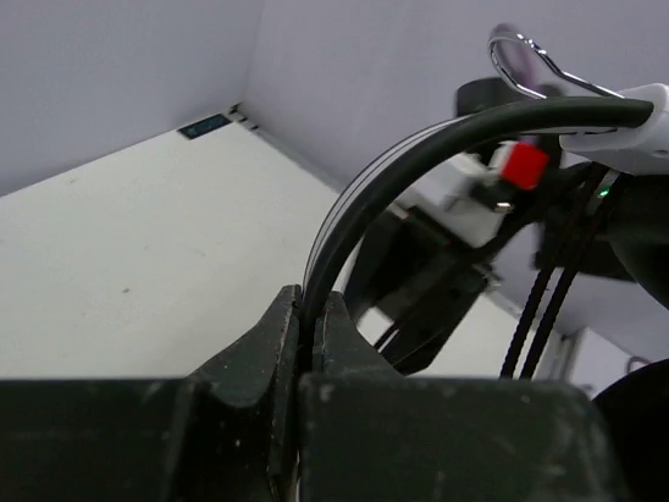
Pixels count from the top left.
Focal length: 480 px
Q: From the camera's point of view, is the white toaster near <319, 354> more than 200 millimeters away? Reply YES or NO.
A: This photo doesn't show any white toaster.
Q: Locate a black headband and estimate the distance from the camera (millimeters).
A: <438, 144>, 115 millimeters
